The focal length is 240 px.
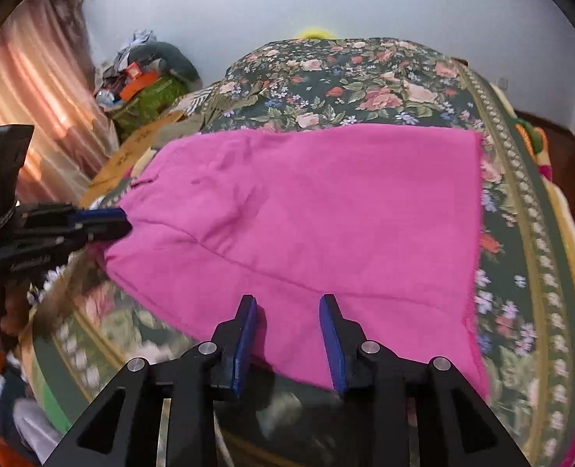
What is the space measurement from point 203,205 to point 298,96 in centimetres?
26.8

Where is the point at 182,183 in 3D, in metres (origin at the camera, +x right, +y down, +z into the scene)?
(-0.094, -0.046, 0.199)

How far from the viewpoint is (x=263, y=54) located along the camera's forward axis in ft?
1.954

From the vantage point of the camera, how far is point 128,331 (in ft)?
0.368

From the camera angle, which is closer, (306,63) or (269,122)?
(269,122)

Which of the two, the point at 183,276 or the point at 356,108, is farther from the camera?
the point at 356,108

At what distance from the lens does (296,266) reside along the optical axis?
133mm

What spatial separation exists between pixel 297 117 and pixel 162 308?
0.291 metres

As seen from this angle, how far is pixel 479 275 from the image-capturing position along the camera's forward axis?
0.122 m

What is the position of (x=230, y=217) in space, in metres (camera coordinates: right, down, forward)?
(-0.039, -0.011, 0.161)

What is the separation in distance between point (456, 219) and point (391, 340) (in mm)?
90

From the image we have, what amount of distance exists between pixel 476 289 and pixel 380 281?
0.246 ft

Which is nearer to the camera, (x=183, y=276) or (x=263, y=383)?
(x=263, y=383)

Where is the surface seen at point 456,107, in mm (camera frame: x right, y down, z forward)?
(240, -184, 245)

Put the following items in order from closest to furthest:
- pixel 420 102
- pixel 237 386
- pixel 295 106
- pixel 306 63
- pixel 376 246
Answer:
pixel 237 386
pixel 376 246
pixel 420 102
pixel 295 106
pixel 306 63

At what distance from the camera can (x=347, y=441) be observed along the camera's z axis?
0.218 feet

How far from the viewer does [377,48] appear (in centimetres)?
43.1

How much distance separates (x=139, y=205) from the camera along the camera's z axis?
0.192 m

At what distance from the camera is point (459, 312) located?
0.318 feet

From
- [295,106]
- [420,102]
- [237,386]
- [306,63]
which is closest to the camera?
[237,386]

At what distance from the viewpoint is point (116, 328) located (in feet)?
0.367

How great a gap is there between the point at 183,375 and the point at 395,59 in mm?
557

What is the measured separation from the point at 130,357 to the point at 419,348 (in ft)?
0.488
